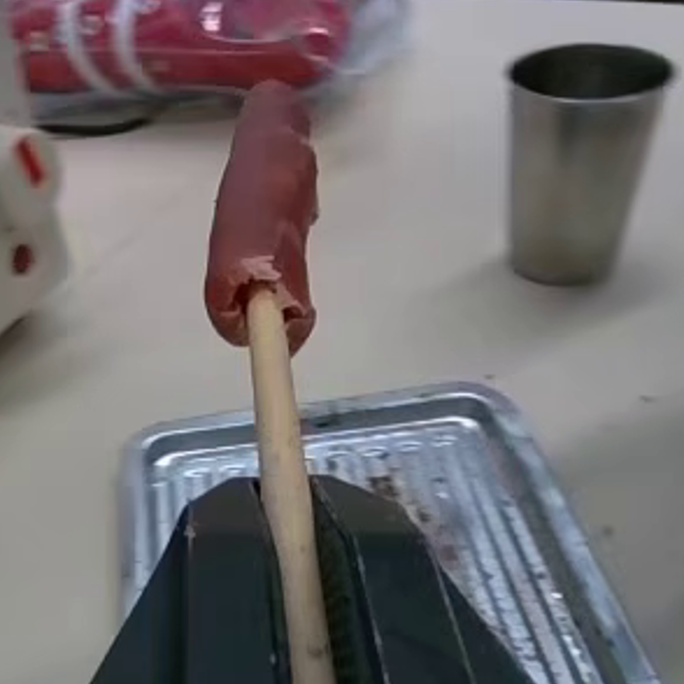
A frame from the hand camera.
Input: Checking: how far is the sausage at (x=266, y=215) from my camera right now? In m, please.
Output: 0.131 meters
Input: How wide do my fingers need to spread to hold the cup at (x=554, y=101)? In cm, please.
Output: 4.9 centimeters
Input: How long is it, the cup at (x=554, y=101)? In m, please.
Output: 0.096 meters
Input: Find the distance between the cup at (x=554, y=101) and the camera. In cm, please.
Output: 33.8 centimeters
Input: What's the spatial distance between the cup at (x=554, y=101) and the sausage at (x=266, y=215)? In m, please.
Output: 0.260 meters
